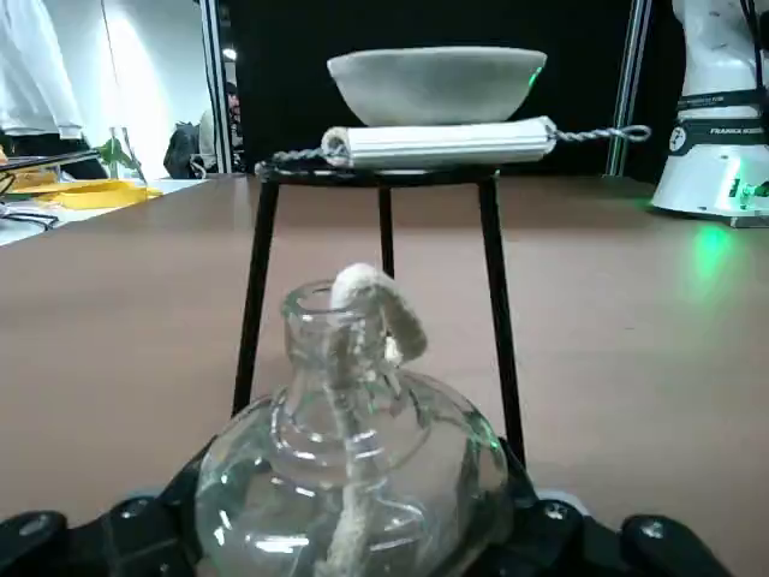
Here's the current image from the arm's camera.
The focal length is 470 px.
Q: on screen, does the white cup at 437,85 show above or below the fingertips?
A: above
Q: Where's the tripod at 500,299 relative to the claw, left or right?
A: right
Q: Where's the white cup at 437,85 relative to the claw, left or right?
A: right
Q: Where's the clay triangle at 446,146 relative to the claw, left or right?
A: right
